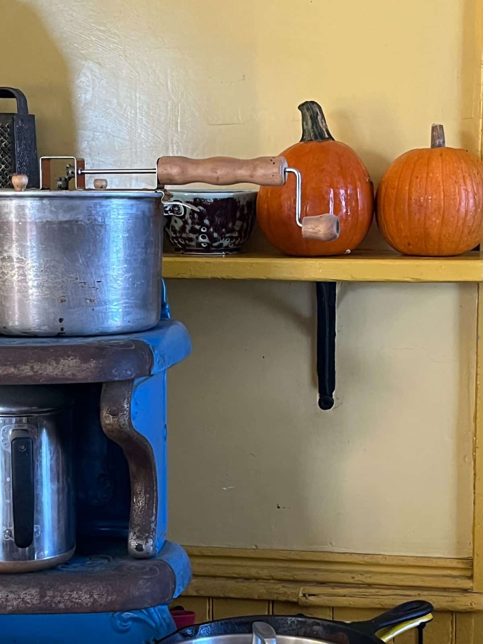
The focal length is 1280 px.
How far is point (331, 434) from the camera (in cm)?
164.9
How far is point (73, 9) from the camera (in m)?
1.635
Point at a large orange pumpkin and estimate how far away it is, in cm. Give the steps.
Position in the image: (318, 192)
Edge pixels: (308, 255), (318, 106)
Apparent size = sqrt((318 - 308)**2 + (255 - 106)**2) = 149 px
Real size ~ 17.7 cm
Distance from the camera = focal length * real size / apparent size = 1280 * 17.7 / 149 = 152.1 cm
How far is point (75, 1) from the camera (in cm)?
163.4
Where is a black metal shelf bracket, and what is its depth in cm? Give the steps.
Position in the image: (326, 341)
Edge pixels: (326, 282), (326, 409)
Apparent size = 409 - 282 = 127 px
Real size ~ 16.1 cm
Distance from the camera = focal length * real size / apparent size = 1280 * 16.1 / 127 = 162.3 cm
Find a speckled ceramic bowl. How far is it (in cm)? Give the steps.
Position in the image: (210, 221)
Edge pixels: (164, 228), (256, 213)
Apparent size = sqrt((256 - 164)**2 + (228 - 213)**2) = 93 px
Real size ~ 11.1 cm
Distance from the camera = focal length * real size / apparent size = 1280 * 11.1 / 93 = 152.8 cm
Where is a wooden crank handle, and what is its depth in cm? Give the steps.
Position in the image: (221, 170)
Edge pixels: (157, 170), (284, 170)
Apparent size = 284 - 157 = 127 px
Real size ~ 13.1 cm
Distance from the camera = focal length * real size / apparent size = 1280 * 13.1 / 127 = 132.0 cm
